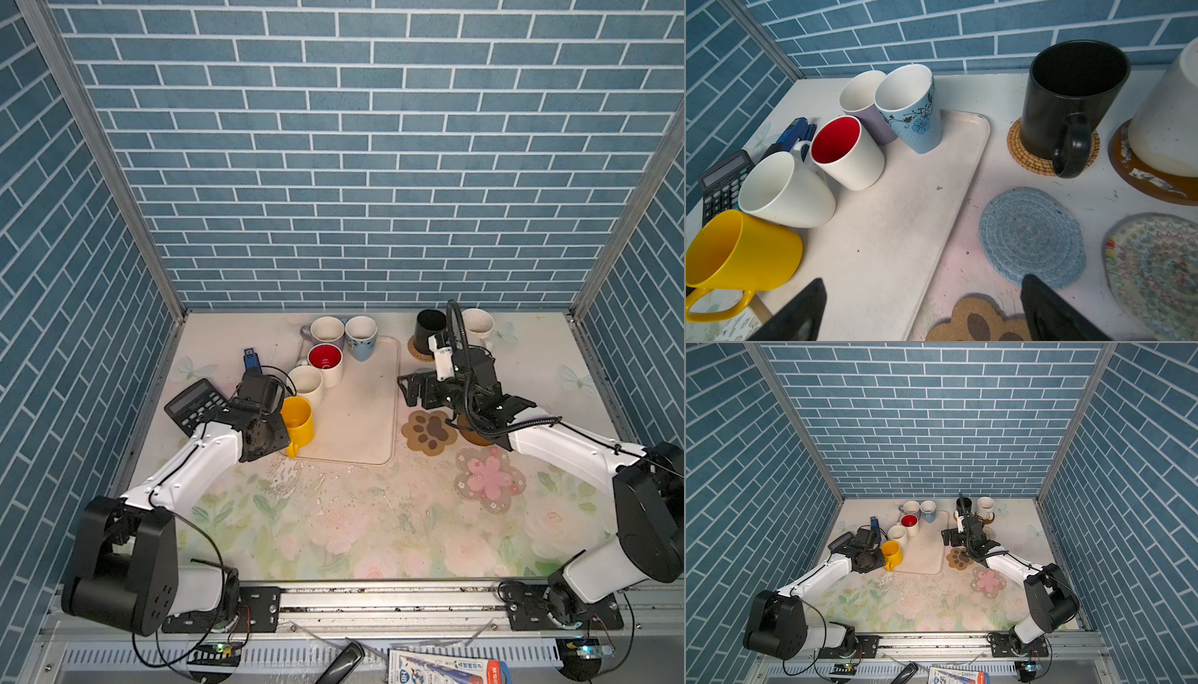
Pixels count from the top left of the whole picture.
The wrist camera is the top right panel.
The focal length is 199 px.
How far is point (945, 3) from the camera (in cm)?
34.0
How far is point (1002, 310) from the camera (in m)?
0.20
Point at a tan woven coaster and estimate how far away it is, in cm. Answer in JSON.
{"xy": [1018, 150], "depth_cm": 27.9}
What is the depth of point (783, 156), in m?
0.27
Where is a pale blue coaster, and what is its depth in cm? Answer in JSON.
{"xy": [1030, 235], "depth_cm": 22.3}
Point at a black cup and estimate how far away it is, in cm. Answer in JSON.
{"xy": [1073, 98], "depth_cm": 17.7}
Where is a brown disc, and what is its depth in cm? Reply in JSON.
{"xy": [1150, 184], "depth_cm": 20.8}
